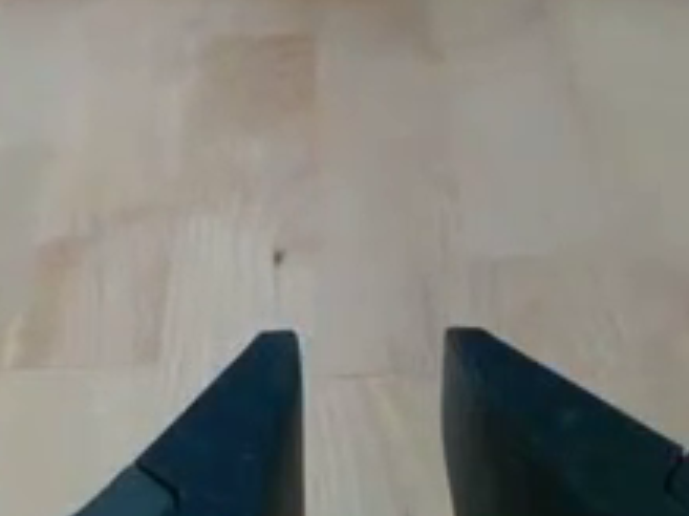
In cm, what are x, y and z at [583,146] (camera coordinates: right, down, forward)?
(8.2, -3.9, 35.8)

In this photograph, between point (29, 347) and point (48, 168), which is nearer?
point (29, 347)

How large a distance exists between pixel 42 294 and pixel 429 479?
13.3 centimetres

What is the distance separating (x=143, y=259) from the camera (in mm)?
324

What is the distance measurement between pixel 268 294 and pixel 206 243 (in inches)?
1.21

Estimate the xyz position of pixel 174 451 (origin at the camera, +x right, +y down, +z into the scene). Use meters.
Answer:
(-0.013, 0.014, 0.077)

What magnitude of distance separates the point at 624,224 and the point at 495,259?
44mm

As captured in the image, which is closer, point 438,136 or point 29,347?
point 29,347

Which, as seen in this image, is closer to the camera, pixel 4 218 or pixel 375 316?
pixel 375 316

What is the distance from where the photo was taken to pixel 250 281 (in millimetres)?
317

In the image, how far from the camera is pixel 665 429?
0.28 meters

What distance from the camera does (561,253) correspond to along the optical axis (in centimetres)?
32.4

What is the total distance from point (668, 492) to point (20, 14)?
0.41 m

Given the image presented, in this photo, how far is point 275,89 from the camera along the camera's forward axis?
0.38 metres

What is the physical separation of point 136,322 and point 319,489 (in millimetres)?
79

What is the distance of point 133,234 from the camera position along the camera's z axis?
0.33m

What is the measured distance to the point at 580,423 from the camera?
3.30 inches

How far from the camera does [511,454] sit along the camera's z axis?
85 millimetres

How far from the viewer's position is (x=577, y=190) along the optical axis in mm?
342

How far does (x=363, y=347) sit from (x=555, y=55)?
0.16 m

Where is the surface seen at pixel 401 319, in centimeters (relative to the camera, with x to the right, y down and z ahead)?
(1.6, 1.8, 30.7)
